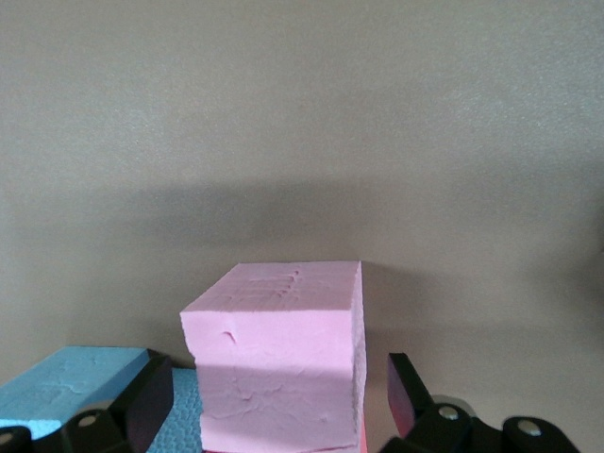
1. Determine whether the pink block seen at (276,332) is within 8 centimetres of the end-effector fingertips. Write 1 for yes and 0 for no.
1
